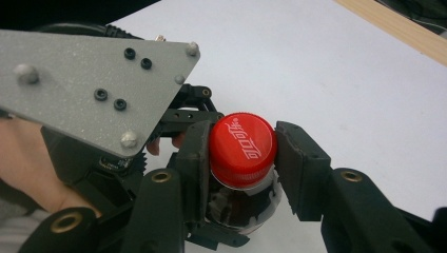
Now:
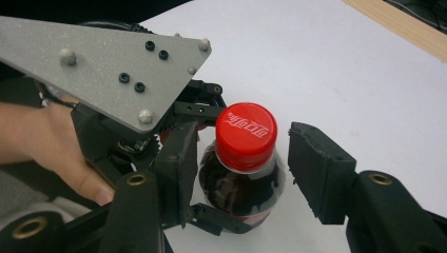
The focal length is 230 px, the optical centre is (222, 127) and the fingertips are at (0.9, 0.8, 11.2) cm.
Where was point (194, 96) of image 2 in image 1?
[181, 101]
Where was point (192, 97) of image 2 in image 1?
[179, 102]
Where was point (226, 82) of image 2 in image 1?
[211, 81]
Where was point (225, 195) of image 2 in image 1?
[221, 209]
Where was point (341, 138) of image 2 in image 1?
[330, 132]
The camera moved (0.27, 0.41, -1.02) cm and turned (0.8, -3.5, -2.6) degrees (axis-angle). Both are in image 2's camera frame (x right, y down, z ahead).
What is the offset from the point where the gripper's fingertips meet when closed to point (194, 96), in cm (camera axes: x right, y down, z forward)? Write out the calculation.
In image 1: (181, 101)
Lens distortion: small
With the camera's turn undone = (181, 101) rotated by (-0.8, 3.5, 2.6) degrees = (197, 103)
Parallax in y = 103 - 96 = 7 px, too small to triangulate
Depth by eye ~ 18.6 cm
Right of the camera = (x - centre x) * depth / focal length = (194 - 222) * 18.6 / 230 = -2.3 cm
Down from the camera = (y - centre y) * depth / focal length = (96 - 127) * 18.6 / 230 = -2.5 cm
From the fingertips = (right, down, depth) - fingertips = (-2.3, -2.5, 18.6) - (0.9, 0.8, 11.2) = (-3.2, -3.3, 7.4) cm
Between the fingers? no
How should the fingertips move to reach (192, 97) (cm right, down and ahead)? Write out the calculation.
In image 1: (179, 102)
Lens distortion: small
With the camera's turn undone = (179, 102) rotated by (-0.8, 3.5, 2.6) degrees = (195, 104)
Parallax in y = 104 - 97 = 7 px, too small to triangulate
Depth by eye ~ 18.7 cm
Right of the camera = (x - centre x) * depth / focal length = (192 - 222) * 18.7 / 230 = -2.4 cm
Down from the camera = (y - centre y) * depth / focal length = (97 - 127) * 18.7 / 230 = -2.4 cm
From the fingertips = (right, down, depth) - fingertips = (-2.4, -2.4, 18.7) - (0.9, 0.8, 11.2) = (-3.3, -3.2, 7.5) cm
Between the fingers? no
